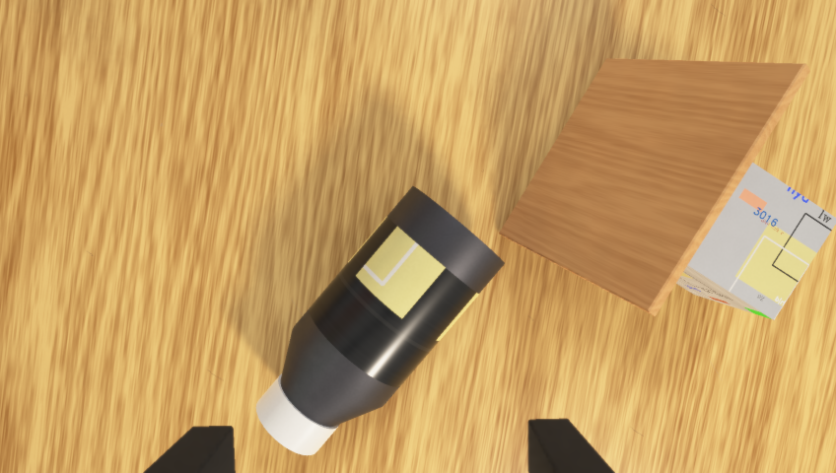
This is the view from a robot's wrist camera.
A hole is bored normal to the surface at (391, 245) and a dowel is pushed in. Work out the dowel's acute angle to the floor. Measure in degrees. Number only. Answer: 47
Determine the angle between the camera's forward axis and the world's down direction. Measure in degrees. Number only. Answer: 6
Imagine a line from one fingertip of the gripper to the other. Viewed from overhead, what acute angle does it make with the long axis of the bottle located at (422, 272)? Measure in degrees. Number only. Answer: 49
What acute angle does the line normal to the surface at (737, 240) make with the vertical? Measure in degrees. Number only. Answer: 0
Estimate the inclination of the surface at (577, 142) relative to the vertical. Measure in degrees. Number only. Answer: 28
